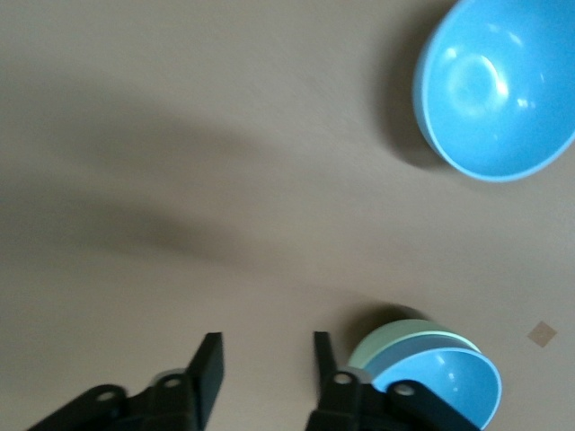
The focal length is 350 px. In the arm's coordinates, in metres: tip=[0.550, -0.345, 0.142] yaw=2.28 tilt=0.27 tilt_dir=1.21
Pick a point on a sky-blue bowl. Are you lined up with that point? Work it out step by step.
Sky-blue bowl: at (494, 83)
Spot straight below the gripper: (256, 238)
Gap right in the picture ≈ 0.193 m
Gap up in the picture ≈ 0.125 m
Picture right, in the arm's axes = (cos(yaw), sin(yaw)) = (cos(2.28), sin(2.28)) = (-0.651, 0.759)
Picture up, in the arm's axes = (-sin(yaw), cos(yaw)) = (-0.759, -0.651)
Move = gap right × picture right + gap up × picture up = 0.193 × (-0.651, 0.759) + 0.125 × (-0.759, -0.651) = (-0.221, 0.065) m
Target = tip + move = (0.550, -0.345) + (-0.221, 0.065) = (0.329, -0.280) m
Distance to move = √((-0.221)² + 0.065²) = 0.230 m
Lined up (within 0.02 m)? 0.230 ≥ 0.02, so no
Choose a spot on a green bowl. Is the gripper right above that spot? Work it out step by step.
Green bowl: at (398, 331)
Spot straight below the gripper: (256, 238)
Gap right in the picture ≈ 0.120 m
Gap up in the picture ≈ -0.082 m
Picture right, in the arm's axes = (cos(yaw), sin(yaw)) = (cos(2.28), sin(2.28)) = (-0.651, 0.759)
Picture up, in the arm's axes = (-sin(yaw), cos(yaw)) = (-0.759, -0.651)
Move = gap right × picture right + gap up × picture up = 0.120 × (-0.651, 0.759) + (-0.082) × (-0.759, -0.651) = (-0.016, 0.144) m
Target = tip + move = (0.550, -0.345) + (-0.016, 0.144) = (0.534, -0.201) m
Distance to move = √((-0.016)² + 0.144²) = 0.145 m
Lined up (within 0.02 m)? 0.145 ≥ 0.02, so no
